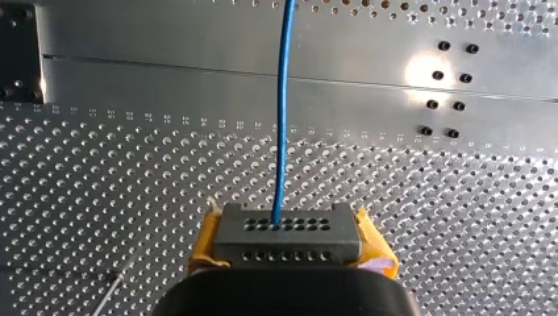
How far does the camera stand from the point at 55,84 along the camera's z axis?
422mm

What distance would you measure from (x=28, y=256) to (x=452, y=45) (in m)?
0.543

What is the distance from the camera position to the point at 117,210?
0.466 meters

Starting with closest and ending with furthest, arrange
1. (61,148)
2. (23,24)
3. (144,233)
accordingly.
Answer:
(23,24) → (61,148) → (144,233)

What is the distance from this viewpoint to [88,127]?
436mm

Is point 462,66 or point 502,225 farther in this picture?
point 502,225

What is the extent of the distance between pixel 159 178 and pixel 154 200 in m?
0.029

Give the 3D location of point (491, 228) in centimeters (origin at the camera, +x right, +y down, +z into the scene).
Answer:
(25.4, 7.1, 48.0)

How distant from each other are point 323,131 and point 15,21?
0.335 metres

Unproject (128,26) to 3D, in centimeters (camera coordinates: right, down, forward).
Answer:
(-15.5, -14.5, 40.6)

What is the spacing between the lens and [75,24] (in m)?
0.404

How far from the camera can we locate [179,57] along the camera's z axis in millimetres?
415

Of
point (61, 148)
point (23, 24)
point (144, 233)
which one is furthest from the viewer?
point (144, 233)

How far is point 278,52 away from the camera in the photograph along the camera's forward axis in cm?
41.4

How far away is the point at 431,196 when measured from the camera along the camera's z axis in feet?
1.528

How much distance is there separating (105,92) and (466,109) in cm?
39.0

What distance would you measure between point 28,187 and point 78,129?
95 mm

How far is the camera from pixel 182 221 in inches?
18.60

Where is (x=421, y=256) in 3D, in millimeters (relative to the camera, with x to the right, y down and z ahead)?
(174, 107, 490)

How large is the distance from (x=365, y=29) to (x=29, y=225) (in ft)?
1.454

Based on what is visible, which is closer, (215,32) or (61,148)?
(215,32)

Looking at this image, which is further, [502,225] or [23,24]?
[502,225]

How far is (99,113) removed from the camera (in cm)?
43.2
